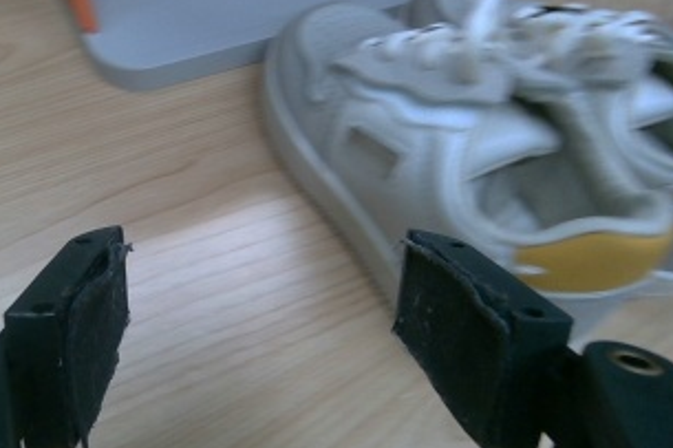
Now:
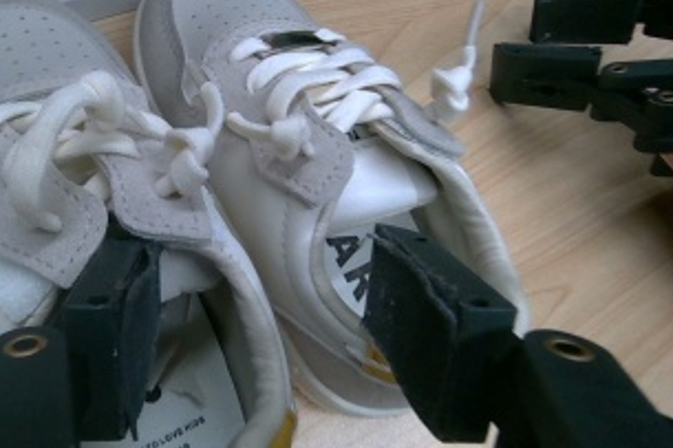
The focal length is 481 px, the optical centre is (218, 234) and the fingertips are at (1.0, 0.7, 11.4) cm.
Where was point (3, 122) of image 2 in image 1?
[404, 39]
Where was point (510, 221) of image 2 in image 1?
out of view
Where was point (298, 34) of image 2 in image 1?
[549, 7]
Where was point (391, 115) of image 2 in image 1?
[657, 38]
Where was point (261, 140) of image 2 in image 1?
[579, 42]
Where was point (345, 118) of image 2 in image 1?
[626, 35]
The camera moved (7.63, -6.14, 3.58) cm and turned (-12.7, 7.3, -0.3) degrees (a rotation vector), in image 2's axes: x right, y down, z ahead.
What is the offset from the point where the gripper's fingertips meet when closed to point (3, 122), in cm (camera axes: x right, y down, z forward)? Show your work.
Same point in image 1: (404, 39)
Lens distortion: small
Without the rotation = (404, 39) rotated by (12.7, -7.3, 0.3) degrees = (356, -87)
Disparity in x = 356 − 3 = 353 px
Pixels from centre = 356 − 218 = 138 px
Depth = (focal length × move right − pixels from centre × move ahead) ÷ disparity = (481 × 7.63 − 138 × 3.58) ÷ 353 = (3670.03 − 494.04) ÷ 353 = 3175.99 ÷ 353 = 9.0 cm
Right of the camera = (x − centre x) × depth ÷ focal length = (3 − 218) × 9.0 ÷ 481 = -4.0 cm
Down from the camera = (y − centre y) × depth ÷ focal length = (122 − 234) × 9.0 ÷ 481 = -2.1 cm
From the fingertips = (right, down, depth) − fingertips = (-4.0, -2.1, 9.0) − (1.0, 0.7, 11.4) = (-5.0, -2.8, -2.4) cm
If I closed now, would that point be between the fingertips? no
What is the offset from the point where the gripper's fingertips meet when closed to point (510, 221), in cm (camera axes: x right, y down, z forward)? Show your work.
Same point in image 1: out of view, so can't triangulate
Estimated depth ≈ 19.7 cm
Right of the camera = (x − centre x) × depth ÷ focal length = (510 − 218) × 19.7 ÷ 481 = 12.0 cm
Down from the camera = (y − centre y) × depth ÷ focal length = (221 − 234) × 19.7 ÷ 481 = -0.5 cm
From the fingertips = (right, down, depth) − fingertips = (12.0, -0.5, 19.7) − (1.0, 0.7, 11.4) = (11.0, -1.2, 8.3) cm
If I closed now, would that point be between the fingertips? no
